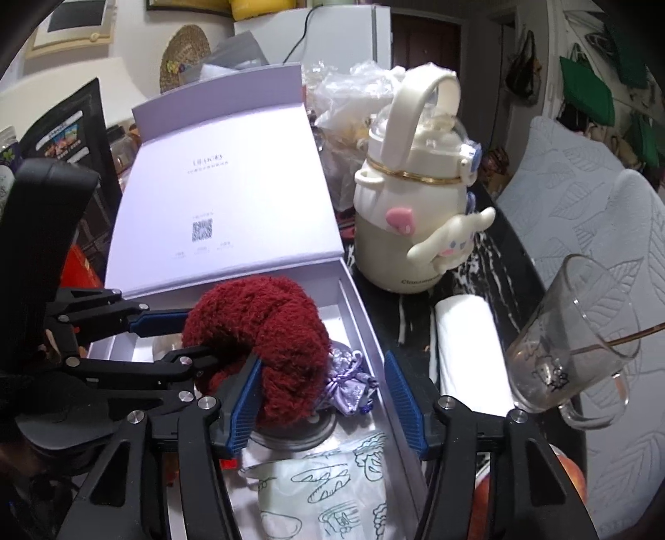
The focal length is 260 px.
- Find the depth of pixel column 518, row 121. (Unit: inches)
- 53.8in
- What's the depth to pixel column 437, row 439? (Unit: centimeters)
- 5.9cm
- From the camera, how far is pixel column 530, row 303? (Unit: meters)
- 0.225m
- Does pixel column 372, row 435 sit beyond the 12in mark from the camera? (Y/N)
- N
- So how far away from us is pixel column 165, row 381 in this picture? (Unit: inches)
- 3.5in
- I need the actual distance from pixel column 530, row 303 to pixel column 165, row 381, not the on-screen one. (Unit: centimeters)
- 32.9cm
